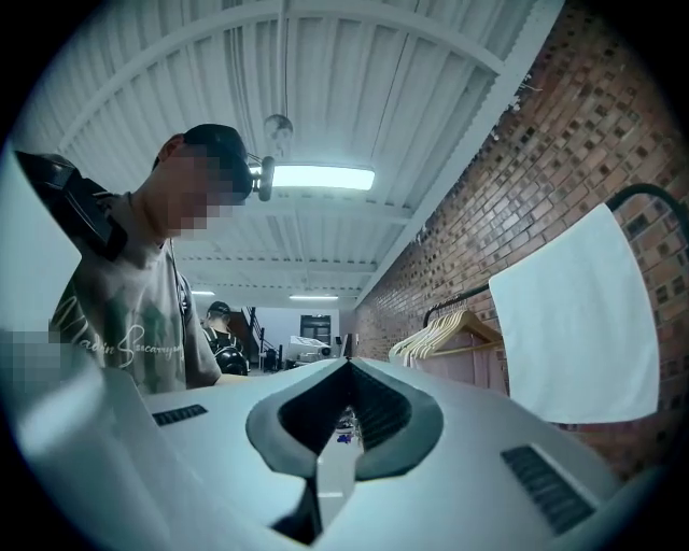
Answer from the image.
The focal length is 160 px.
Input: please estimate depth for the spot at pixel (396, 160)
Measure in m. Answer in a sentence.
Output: From where the picture was taken, the spot at pixel (396, 160) is about 1.29 m away.
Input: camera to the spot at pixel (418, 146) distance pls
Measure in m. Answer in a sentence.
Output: From where the picture was taken, the spot at pixel (418, 146) is about 1.14 m away.
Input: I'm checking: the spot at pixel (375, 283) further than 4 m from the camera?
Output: no
